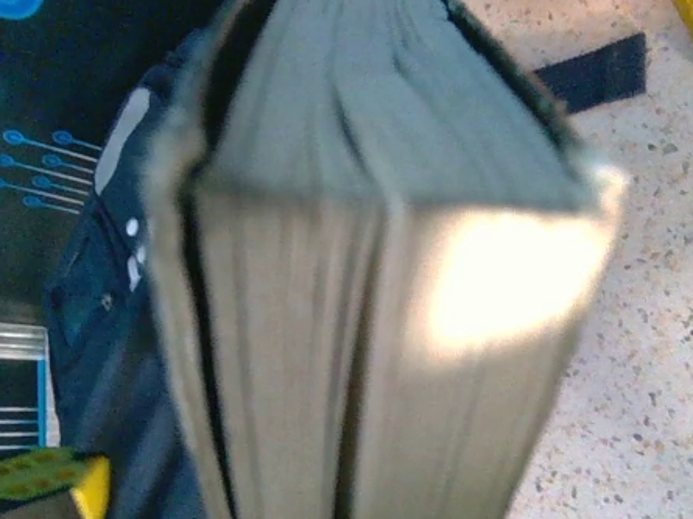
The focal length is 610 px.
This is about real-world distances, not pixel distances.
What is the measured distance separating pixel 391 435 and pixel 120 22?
1.738ft

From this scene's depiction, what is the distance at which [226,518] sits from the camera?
48 millimetres

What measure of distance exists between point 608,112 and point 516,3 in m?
0.082

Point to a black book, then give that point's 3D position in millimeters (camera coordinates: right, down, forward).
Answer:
(374, 317), at (2, 4, 45)

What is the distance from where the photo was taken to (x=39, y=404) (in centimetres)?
87.2

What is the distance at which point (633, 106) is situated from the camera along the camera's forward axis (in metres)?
0.246

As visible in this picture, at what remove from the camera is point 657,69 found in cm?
24.1

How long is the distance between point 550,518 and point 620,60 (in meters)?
0.188

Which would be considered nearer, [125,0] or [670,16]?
[670,16]

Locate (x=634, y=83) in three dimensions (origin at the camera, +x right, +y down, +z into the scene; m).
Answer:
(0.114, -0.069, 0.247)

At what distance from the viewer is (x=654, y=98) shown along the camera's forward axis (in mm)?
239

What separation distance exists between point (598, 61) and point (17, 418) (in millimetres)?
873

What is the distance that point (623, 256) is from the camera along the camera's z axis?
0.237 metres

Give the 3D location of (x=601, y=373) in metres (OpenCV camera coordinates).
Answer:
(0.100, 0.045, 0.235)

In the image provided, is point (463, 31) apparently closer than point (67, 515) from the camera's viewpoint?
Yes

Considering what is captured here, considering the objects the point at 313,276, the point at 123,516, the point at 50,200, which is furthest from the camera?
the point at 50,200

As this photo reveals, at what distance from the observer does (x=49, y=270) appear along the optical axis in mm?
782

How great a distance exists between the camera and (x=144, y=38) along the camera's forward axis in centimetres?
51.7
